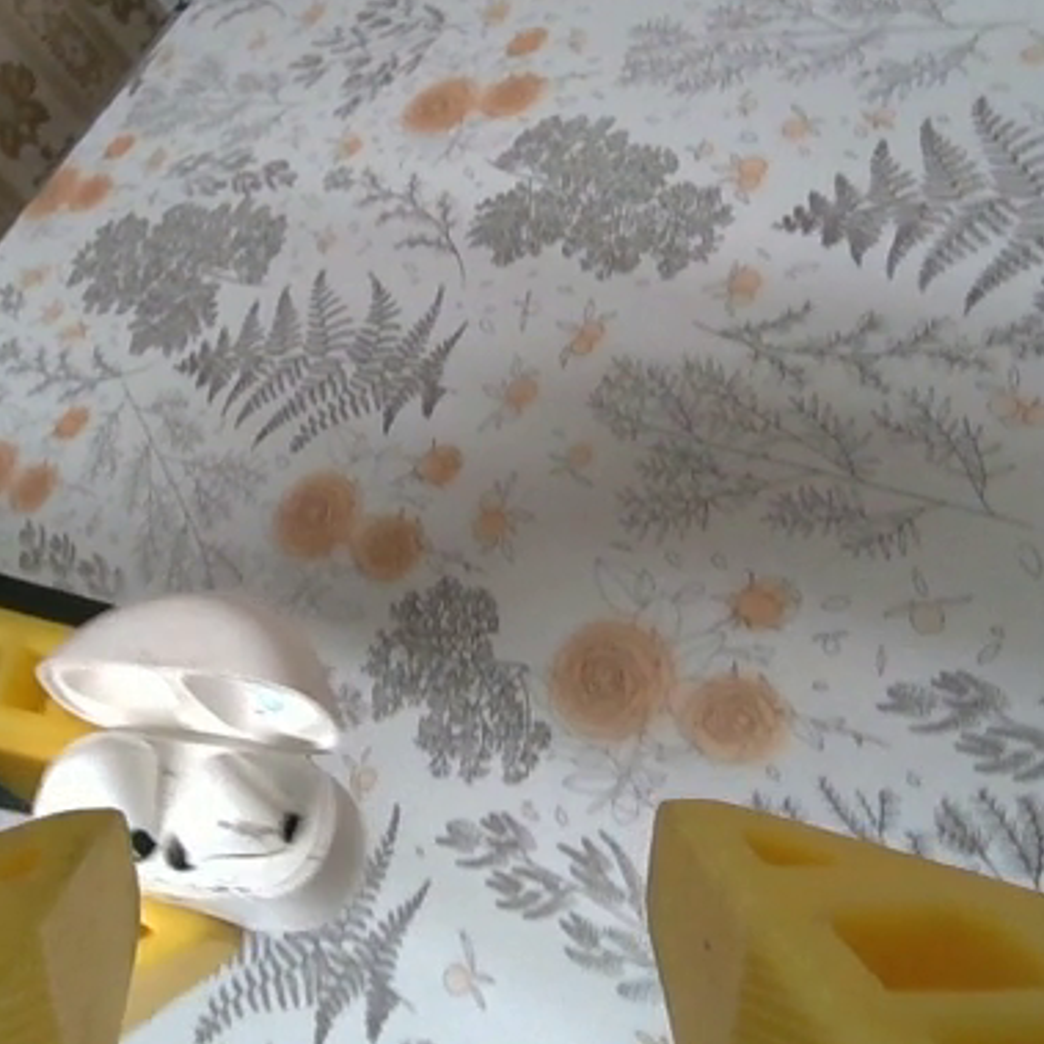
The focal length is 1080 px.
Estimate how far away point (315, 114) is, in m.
0.609
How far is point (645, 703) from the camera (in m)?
0.345
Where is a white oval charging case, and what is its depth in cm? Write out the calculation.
Location: (202, 687)
Edges: (199, 596), (199, 910)
Apparent span = 910 − 596 = 314 px
Real span ≈ 4.3 cm
Depth = focal length × real span / apparent span = 1080 × 4.3 / 314 = 14.8 cm
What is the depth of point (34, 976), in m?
0.070
